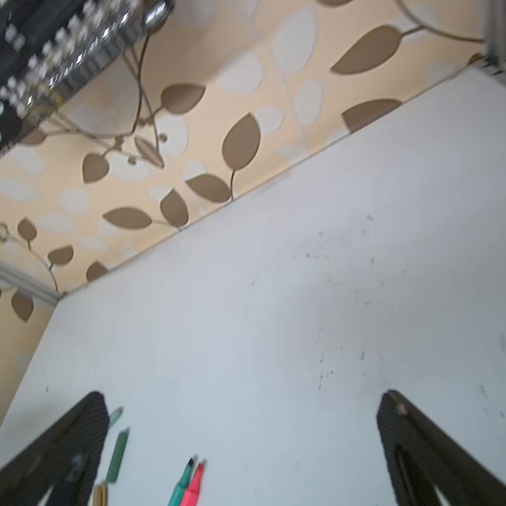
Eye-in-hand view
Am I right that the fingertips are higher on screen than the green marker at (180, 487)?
Yes.

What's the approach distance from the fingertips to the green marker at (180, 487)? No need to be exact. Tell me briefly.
Approximately 12 cm.

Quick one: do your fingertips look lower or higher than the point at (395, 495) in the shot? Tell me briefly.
The fingertips are higher in the shot.

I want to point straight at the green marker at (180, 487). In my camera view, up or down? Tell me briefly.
Should be down.

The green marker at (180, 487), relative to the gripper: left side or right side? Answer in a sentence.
For the green marker at (180, 487), it's left.

